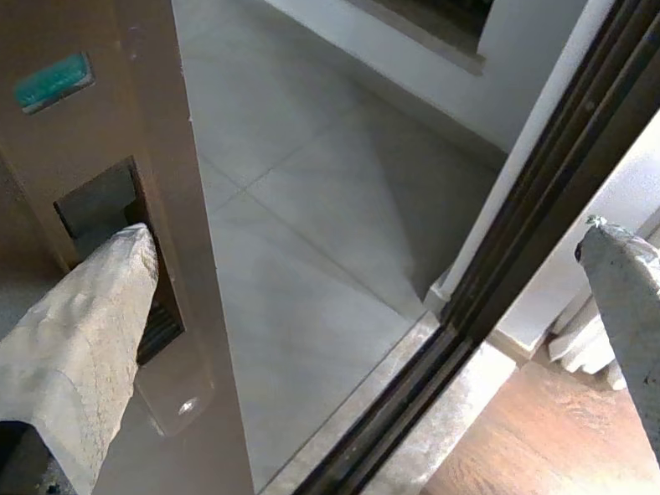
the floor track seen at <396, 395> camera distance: 125.2 centimetres
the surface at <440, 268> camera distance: 145.4 centimetres
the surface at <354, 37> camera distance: 168.3 centimetres
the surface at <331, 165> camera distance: 156.4 centimetres
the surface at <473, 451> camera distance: 118.2 centimetres
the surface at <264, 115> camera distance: 162.0 centimetres
